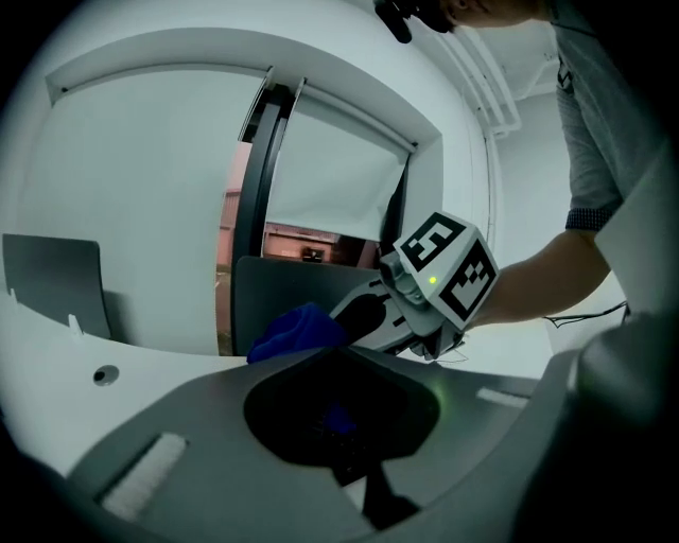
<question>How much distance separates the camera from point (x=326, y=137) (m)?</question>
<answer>That's 0.597 m.</answer>
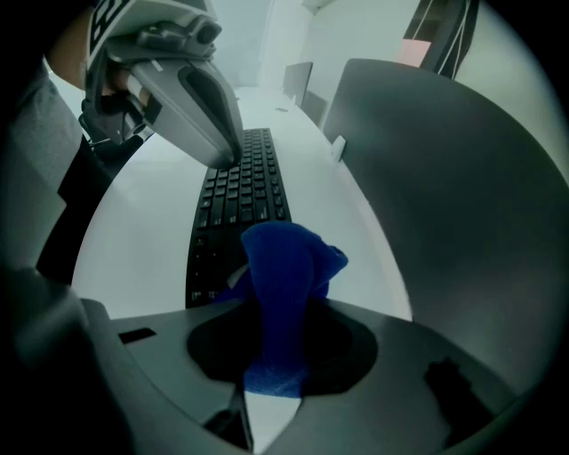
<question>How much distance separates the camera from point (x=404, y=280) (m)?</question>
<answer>That's 0.162 m.</answer>
